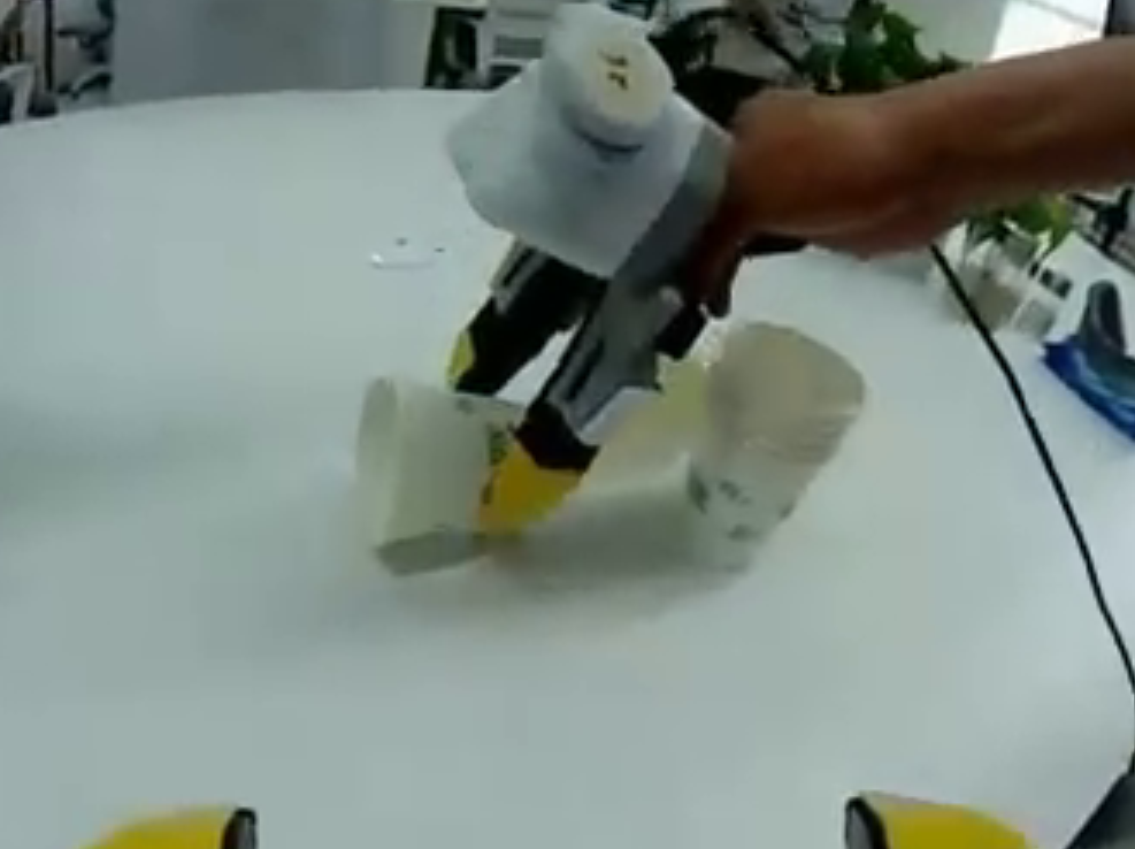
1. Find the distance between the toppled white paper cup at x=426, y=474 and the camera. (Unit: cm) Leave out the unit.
31.2
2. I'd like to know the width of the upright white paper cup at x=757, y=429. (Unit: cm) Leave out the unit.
6.7
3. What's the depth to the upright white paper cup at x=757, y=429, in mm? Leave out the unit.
316
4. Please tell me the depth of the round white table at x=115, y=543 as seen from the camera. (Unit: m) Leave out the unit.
0.309
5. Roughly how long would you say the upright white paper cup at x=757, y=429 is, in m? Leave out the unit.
0.102
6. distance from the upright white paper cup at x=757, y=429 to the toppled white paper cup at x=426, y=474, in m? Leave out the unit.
0.147
